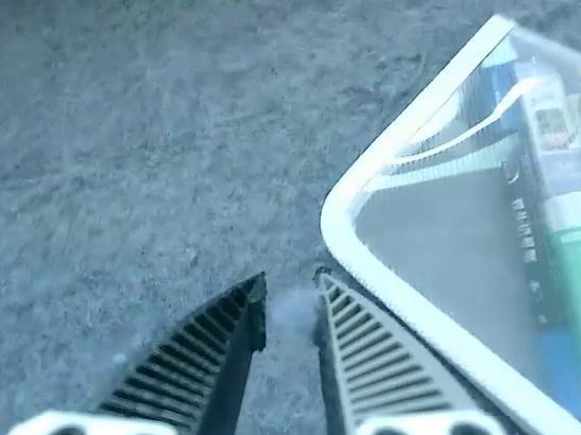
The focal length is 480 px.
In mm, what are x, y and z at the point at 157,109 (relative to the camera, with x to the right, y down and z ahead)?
(-67, -54, 239)

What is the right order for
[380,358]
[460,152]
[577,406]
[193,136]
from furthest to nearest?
[193,136]
[460,152]
[577,406]
[380,358]

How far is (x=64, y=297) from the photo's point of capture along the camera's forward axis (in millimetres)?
210

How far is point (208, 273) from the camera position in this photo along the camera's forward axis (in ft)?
0.665

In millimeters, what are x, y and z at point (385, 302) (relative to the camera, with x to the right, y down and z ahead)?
(36, 33, 186)

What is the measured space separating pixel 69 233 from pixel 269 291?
0.100 metres

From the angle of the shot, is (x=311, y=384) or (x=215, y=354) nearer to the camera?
(x=215, y=354)

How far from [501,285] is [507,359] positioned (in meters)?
0.026

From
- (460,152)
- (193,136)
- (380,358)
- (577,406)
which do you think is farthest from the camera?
(193,136)

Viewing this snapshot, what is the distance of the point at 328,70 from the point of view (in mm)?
230

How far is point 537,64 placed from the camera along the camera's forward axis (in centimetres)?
21.2

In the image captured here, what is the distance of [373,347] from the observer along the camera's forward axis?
0.336 feet

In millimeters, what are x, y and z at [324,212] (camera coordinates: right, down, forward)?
(14, -2, 203)

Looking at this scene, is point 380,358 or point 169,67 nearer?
point 380,358

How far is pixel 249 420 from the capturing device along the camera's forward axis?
0.179 m

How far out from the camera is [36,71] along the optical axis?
264mm

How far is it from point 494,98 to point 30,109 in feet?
0.760

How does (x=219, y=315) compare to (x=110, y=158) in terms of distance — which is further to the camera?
(x=110, y=158)

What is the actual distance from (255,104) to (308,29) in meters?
0.050

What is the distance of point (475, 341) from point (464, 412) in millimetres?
101

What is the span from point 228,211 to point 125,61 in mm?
111

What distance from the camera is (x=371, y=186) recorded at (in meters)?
0.205

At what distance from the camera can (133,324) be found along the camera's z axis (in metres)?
0.200
